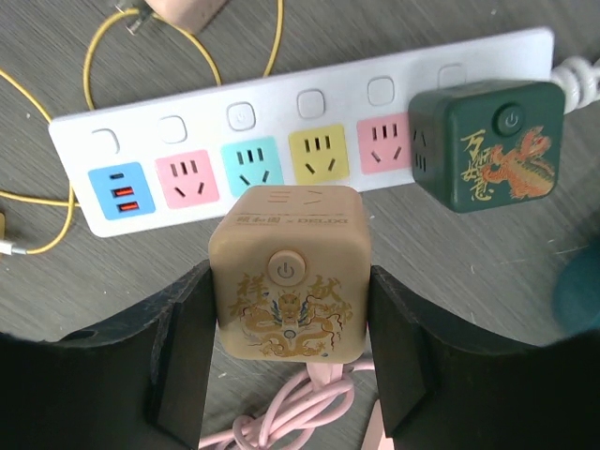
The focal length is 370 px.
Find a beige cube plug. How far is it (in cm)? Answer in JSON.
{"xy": [291, 248], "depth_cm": 12.0}
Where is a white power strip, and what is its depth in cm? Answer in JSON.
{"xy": [167, 161], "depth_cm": 22.3}
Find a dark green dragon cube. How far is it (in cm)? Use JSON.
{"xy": [486, 136], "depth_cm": 16.8}
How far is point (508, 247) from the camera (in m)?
0.289
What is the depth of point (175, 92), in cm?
24.2
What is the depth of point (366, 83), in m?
0.212
